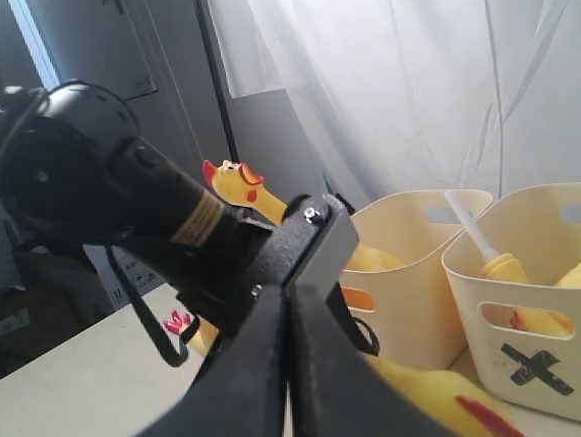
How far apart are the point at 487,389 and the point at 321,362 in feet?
1.65

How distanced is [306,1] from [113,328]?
74.0 cm

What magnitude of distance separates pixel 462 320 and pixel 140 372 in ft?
1.58

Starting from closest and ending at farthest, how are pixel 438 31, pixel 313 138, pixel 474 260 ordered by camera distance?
pixel 474 260, pixel 438 31, pixel 313 138

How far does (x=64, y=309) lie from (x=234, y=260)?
2.00 metres

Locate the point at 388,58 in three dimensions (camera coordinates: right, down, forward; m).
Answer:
(0.178, -0.292, 0.902)

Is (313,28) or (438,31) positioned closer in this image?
(438,31)

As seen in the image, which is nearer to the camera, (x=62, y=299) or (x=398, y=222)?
(x=398, y=222)

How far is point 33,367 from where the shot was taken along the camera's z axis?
2.878ft

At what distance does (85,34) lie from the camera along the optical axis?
6.910ft

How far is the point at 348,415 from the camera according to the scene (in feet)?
0.22

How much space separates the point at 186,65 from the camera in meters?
1.72

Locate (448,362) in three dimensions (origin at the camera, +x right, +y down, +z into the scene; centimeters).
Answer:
(17.3, 15.7, 56.6)

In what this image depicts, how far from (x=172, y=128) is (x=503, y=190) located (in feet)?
4.55

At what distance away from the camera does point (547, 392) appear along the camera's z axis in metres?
0.46

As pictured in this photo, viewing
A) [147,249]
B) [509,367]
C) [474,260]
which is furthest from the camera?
[474,260]

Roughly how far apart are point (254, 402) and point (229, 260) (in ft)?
0.65

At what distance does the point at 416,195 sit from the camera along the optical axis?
2.415 feet

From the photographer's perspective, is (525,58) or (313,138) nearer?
(525,58)

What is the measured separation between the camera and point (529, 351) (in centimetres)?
45.1

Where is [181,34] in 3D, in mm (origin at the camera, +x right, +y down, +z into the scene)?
(-370, -626, 1672)

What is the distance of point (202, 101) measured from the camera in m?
1.73

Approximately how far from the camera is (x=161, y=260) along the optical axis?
26.1 centimetres
